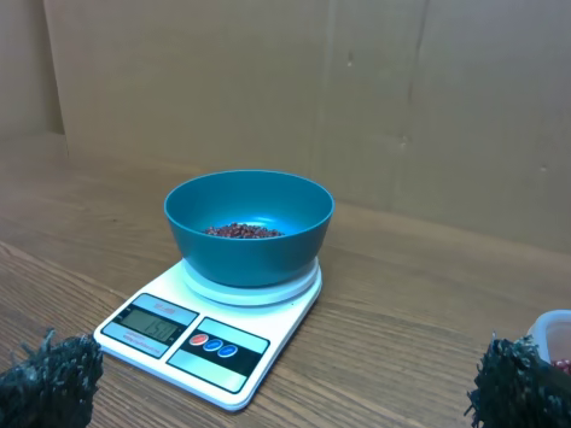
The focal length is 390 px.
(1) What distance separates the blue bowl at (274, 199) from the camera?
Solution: 467 millimeters
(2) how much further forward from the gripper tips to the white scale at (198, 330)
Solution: 194 millimeters
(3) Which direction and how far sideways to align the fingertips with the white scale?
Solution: left: 84 millimeters
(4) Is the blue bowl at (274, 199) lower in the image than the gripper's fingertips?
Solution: no
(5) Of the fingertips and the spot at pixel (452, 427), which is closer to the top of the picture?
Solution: the fingertips
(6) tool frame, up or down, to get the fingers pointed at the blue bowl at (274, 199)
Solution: down
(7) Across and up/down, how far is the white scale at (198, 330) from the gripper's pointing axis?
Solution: left: 84 millimeters; down: 160 millimeters
